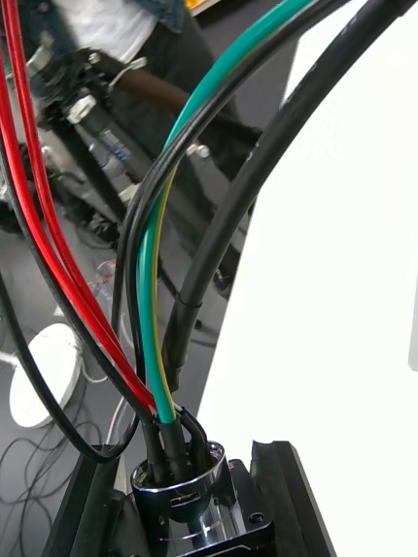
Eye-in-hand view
Operator: How far is the surface at x=415, y=197 from me, looking through this camera?
Robot: Approximately 453 mm.
Operator: Could you check if the surface at x=3, y=365 is closer to the camera than 1000 mm? Yes or no?
Robot: No.
Operator: Which sits further from the lens, the surface at x=151, y=149 or the surface at x=23, y=523?
Robot: The surface at x=23, y=523.
Operator: Find the distance between the surface at x=54, y=357 and the surface at x=414, y=148.
Robot: Approximately 2078 mm.
Operator: Along the viewing direction, how far away is the surface at x=198, y=518?
Robot: Approximately 87 mm.
Operator: Nearer to camera: the surface at x=414, y=148, or the surface at x=54, y=357?
Robot: The surface at x=414, y=148.
